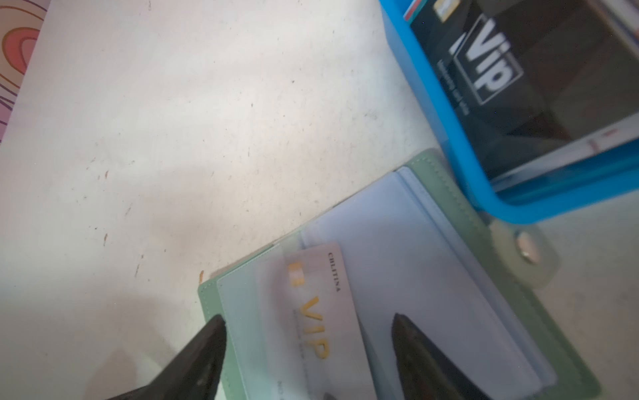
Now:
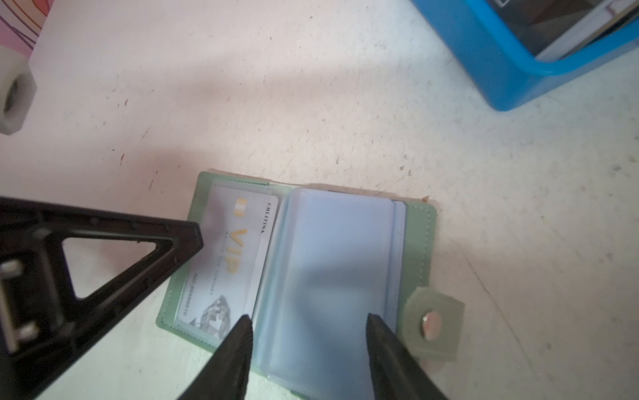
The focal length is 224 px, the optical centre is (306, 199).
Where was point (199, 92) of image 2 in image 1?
[181, 164]
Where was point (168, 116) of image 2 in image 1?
[151, 191]
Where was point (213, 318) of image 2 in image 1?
out of view
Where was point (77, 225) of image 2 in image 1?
moved
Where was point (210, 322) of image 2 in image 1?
out of view
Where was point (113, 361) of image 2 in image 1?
out of view
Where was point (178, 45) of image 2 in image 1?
[156, 110]
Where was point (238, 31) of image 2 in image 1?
[218, 96]
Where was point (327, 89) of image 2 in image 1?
[317, 165]
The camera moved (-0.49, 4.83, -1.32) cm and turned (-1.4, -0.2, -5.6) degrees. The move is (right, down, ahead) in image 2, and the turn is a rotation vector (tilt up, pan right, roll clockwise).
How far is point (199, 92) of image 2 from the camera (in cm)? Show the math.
Same point in image 1: (181, 164)
Lens distortion: small, but non-square pixels can throw off triangulation
Depth by eye ≈ 20.1 cm
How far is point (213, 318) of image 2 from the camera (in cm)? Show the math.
Same point in image 1: out of view, so can't triangulate
Depth by eye ≈ 13.7 cm
